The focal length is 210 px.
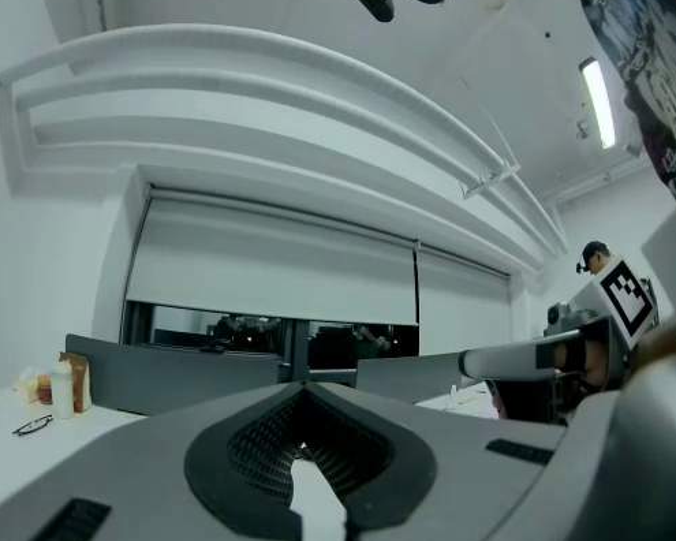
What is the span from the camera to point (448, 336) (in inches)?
59.29

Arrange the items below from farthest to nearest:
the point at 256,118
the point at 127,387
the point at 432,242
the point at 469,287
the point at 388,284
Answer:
the point at 469,287, the point at 432,242, the point at 388,284, the point at 256,118, the point at 127,387

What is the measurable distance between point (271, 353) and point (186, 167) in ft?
3.410

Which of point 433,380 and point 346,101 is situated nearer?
point 346,101

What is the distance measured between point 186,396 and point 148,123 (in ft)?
4.024

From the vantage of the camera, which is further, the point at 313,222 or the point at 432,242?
the point at 432,242

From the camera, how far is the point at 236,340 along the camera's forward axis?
96.5 centimetres

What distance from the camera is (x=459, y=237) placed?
4.963ft

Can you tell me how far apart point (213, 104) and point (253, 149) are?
31.5cm

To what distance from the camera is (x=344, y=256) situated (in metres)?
1.254

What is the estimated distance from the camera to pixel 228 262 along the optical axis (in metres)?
0.941

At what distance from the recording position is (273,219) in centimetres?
110.6

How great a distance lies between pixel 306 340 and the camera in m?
1.049

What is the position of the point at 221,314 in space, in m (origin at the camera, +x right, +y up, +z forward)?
(-0.603, -0.231, 0.951)

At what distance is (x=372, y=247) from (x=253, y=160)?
0.879 m

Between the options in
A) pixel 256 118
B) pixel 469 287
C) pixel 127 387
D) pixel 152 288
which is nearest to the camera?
pixel 127 387

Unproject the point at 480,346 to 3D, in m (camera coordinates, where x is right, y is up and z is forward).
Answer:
(1.322, -0.665, 1.685)

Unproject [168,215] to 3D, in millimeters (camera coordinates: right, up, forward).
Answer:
(-867, 308, 844)

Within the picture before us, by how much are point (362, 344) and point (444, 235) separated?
95.4 centimetres

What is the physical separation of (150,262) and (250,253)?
51.4cm

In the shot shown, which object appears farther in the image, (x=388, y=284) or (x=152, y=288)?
(x=388, y=284)

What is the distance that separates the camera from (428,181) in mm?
1289

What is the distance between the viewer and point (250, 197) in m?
1.014
